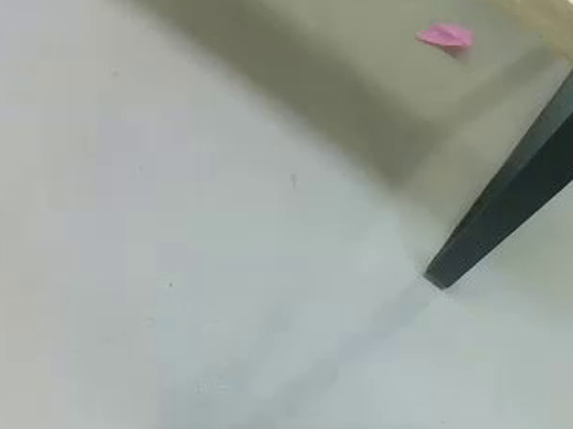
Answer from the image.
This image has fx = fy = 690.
Along the viewing direction, how far away is the spot at [434, 354]?
a: 18.1 inches b: 35.0 inches c: 9.4 inches
Answer: c: 9.4 inches
Along the viewing direction, how far away is the spot at [146, 65]?
a: 4.9 inches b: 3.2 inches c: 7.5 inches d: 11.4 inches
Answer: d: 11.4 inches
Along the viewing direction, how far away is the spot at [271, 358]?
a: 9.6 inches b: 38.1 inches c: 19.1 inches
Answer: a: 9.6 inches
Along the viewing direction, how far away is the spot at [441, 36]?
a: 4.4 inches b: 2.8 inches c: 7.0 inches d: 11.1 inches
Answer: d: 11.1 inches
Along the viewing direction, how far away is the spot at [288, 189]?
a: 6.1 inches b: 10.4 inches c: 17.6 inches
Answer: b: 10.4 inches
